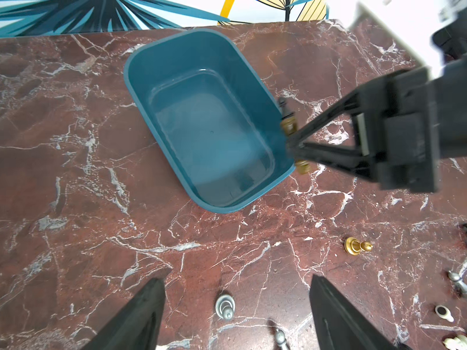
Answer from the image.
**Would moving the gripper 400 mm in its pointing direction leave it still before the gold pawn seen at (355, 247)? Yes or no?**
No.

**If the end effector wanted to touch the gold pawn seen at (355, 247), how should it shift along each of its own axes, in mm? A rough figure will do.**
right: 176, down: 135, forward: 152

